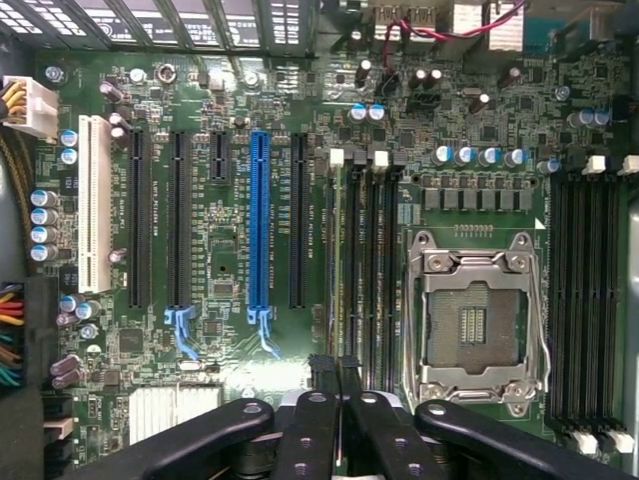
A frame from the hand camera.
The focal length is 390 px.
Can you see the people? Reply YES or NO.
NO

